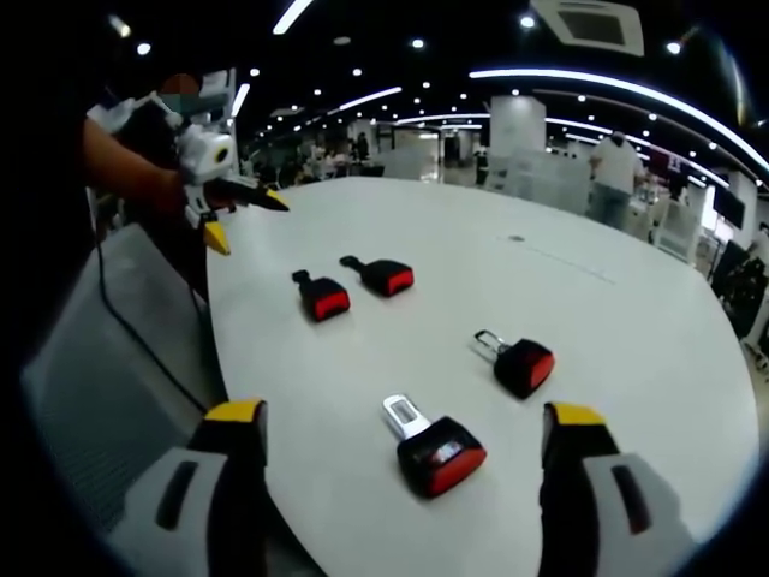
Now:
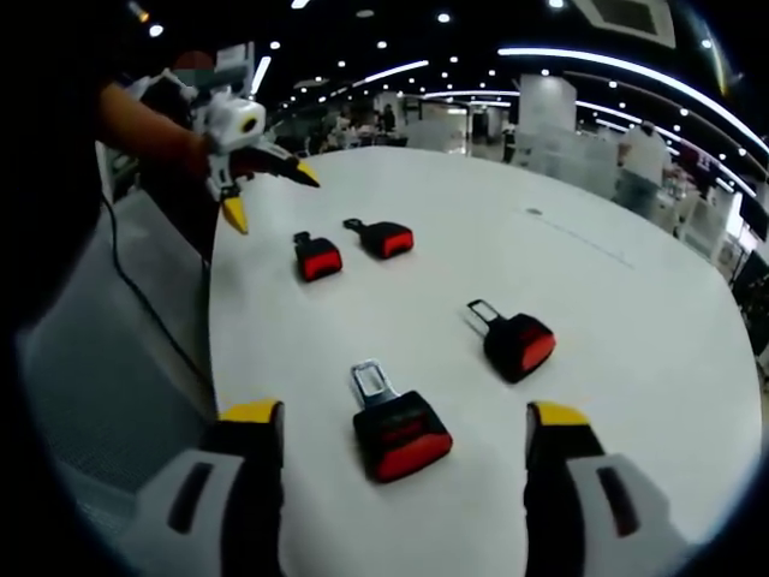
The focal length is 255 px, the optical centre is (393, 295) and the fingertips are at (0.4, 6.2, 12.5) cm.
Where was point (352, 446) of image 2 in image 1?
[397, 471]
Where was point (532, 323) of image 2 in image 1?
[534, 347]
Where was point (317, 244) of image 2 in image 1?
[321, 284]
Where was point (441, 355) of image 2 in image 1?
[458, 382]
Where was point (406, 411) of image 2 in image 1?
[443, 434]
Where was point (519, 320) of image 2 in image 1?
[522, 345]
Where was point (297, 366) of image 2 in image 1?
[326, 402]
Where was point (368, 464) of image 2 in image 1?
[413, 485]
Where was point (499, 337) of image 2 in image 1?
[506, 362]
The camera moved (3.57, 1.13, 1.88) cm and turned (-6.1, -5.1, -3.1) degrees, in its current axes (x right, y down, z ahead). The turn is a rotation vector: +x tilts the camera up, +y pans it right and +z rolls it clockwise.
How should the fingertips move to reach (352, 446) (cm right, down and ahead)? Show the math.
In image 1: (397, 471)
Lens distortion: large, but it has little effect on this depth
Corrected for the turn = (397, 471) rotated by (6.1, 5.1, 3.1) degrees = (411, 435)
Disparity in x = 411 - 352 = 59 px
Pixels from centre = 411 - 393 = 18 px
Depth = (focal length * move right - pixels from centre * move ahead) / disparity = (255 * 3.57 - 18 * 1.88) / 59 = (910.35 - 33.84) / 59 = 876.51 / 59 = 14.9 cm
Right of the camera ~ -2.7 cm
Down from the camera ~ 10.2 cm
Offset = (right, down, depth) - fingertips = (-2.7, 10.2, 14.9) - (0.4, 6.2, 12.5) = (-3.1, 4.0, 2.4) cm
Would the fingertips close on that exact spot? no
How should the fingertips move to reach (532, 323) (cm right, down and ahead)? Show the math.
In image 1: (534, 347)
Lens distortion: too large to triangulate
Depth by eye ~ 18.4 cm
Right of the camera ~ 11.3 cm
Down from the camera ~ 2.3 cm
Offset = (right, down, depth) - fingertips = (11.3, 2.3, 18.4) - (0.4, 6.2, 12.5) = (10.9, -3.9, 5.9) cm
Would the fingertips close on that exact spot? no
